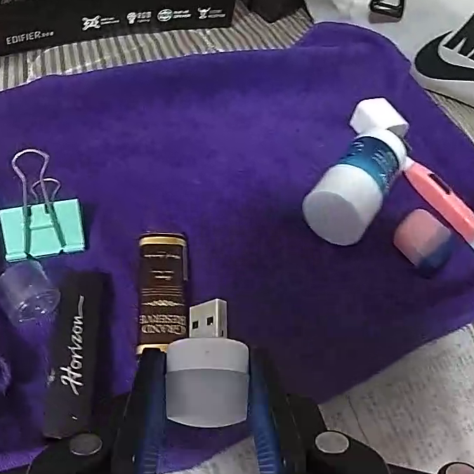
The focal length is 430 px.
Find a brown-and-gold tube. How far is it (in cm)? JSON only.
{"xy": [161, 288], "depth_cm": 19.8}
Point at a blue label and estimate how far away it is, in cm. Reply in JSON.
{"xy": [371, 161], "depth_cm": 22.3}
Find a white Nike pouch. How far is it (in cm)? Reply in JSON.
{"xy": [459, 1], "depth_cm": 26.4}
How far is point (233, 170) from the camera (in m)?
0.26
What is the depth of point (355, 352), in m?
0.20
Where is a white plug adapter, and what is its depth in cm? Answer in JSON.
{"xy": [379, 119], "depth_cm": 26.3}
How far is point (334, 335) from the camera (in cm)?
20.4
